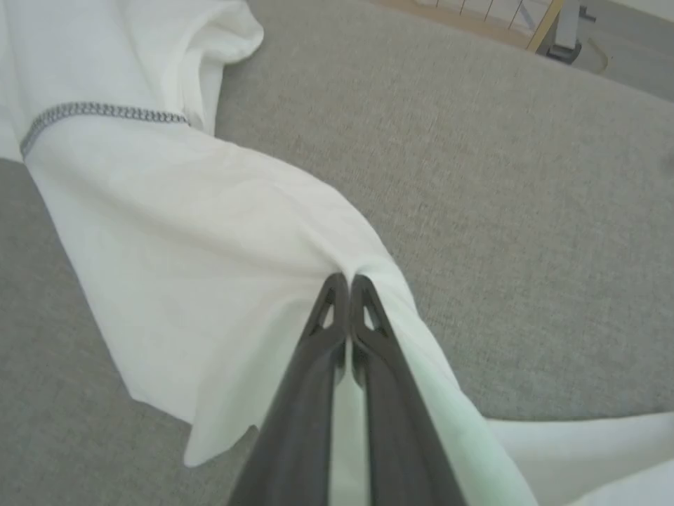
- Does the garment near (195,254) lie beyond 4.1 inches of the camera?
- yes
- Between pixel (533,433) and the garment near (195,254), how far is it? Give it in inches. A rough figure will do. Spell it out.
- six inches
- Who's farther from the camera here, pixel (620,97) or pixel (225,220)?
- pixel (620,97)
